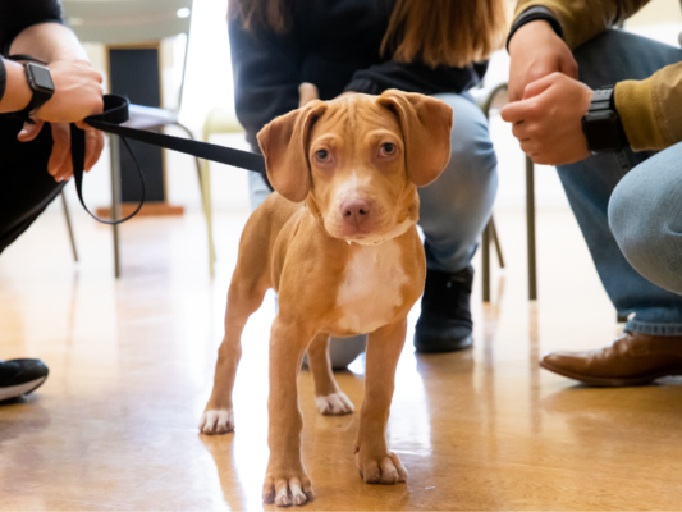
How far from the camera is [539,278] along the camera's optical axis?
3.20 meters

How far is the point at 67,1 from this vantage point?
12.1 feet

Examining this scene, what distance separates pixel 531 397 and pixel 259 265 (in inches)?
26.0

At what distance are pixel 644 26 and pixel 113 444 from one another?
608cm

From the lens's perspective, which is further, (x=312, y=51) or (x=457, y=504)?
(x=312, y=51)

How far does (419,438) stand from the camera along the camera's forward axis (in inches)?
51.9

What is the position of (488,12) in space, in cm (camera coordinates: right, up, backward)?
(40, 66, -194)

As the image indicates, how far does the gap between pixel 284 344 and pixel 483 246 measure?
6.05 ft

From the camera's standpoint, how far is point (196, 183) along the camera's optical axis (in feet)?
26.2

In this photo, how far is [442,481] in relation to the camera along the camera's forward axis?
3.64ft

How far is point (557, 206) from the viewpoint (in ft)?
23.5

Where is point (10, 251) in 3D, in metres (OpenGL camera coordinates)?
(-2.36, 0.03, -5.12)

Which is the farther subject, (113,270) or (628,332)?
(113,270)

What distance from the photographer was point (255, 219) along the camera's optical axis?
136 centimetres

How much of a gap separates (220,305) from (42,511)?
1.76 metres

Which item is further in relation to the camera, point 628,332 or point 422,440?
point 628,332

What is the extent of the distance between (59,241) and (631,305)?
4.97 m

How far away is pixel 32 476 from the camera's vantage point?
1187 mm

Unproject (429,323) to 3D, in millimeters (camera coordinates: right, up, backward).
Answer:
(251, -191, -2045)

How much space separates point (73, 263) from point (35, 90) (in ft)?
10.1

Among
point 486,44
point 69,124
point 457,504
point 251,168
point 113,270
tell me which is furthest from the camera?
point 113,270

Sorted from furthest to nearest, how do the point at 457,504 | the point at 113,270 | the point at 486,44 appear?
the point at 113,270 > the point at 486,44 > the point at 457,504

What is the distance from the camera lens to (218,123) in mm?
3588
